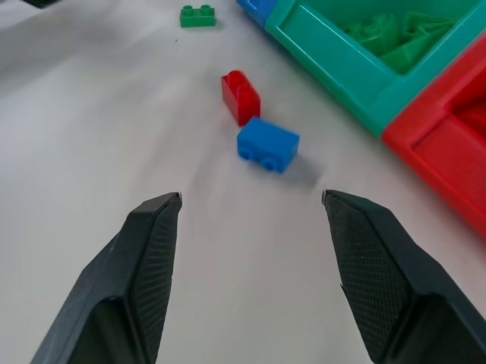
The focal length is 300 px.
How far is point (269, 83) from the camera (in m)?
0.222
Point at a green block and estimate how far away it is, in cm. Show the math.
Position in the image: (197, 16)
Endpoints: (180, 16), (215, 15)
Span in pixels = √((215 - 180)² + (16 - 15)²) = 35 px
Real span ≈ 3.1 cm
Distance = focal length × real span / span in pixels = 300 × 3.1 / 35 = 26.6 cm
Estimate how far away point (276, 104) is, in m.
0.210
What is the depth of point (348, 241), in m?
0.083
